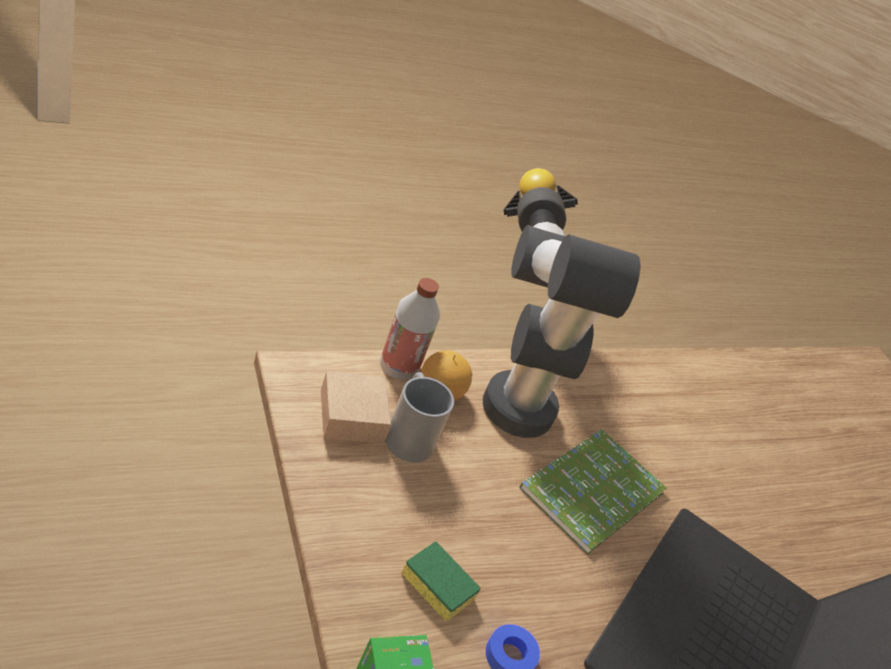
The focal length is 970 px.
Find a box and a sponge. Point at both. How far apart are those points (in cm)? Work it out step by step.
Box: at (355, 408), depth ~ 135.8 cm
Sponge: at (440, 580), depth ~ 120.8 cm
Difference in the image plane ~ 23.5 cm
Depth difference = 135.8 - 120.8 = 15.0 cm
Straight-line distance = sqrt(difference in the image plane**2 + depth difference**2) = sqrt(23.5**2 + 15.0**2) = 27.9 cm
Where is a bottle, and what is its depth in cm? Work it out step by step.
Position in the image: (412, 332)
Opposite edges: (393, 321), (432, 335)
Span in the image = sqrt((432 - 393)**2 + (335 - 321)**2) = 41 px
Real span ~ 6.1 cm
Depth = focal length * real span / span in the image = 970 * 6.1 / 41 = 144.3 cm
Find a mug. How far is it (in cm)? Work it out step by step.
Position in the image: (416, 426)
Opposite edges: (401, 458), (435, 380)
Span in the image = sqrt((435 - 401)**2 + (458 - 380)**2) = 85 px
Real span ~ 11.9 cm
Depth = focal length * real span / span in the image = 970 * 11.9 / 85 = 135.8 cm
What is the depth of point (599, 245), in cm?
126.4
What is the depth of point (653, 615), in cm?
128.5
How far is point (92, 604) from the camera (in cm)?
172.2
